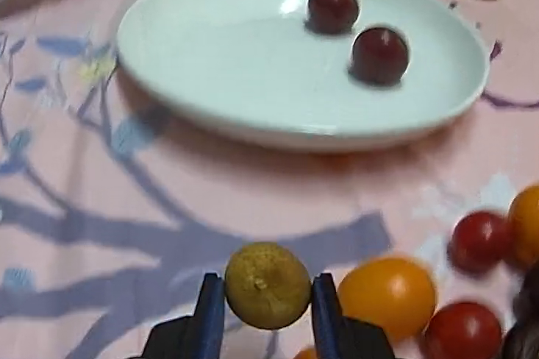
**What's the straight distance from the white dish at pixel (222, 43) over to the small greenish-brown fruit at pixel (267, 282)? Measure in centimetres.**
I'd say 25 cm.

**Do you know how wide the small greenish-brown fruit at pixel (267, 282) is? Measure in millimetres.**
That'd be about 22 mm.

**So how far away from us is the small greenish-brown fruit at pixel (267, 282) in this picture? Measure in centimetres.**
The depth is 11 cm.

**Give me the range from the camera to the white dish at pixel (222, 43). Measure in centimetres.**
Close to 33 cm.

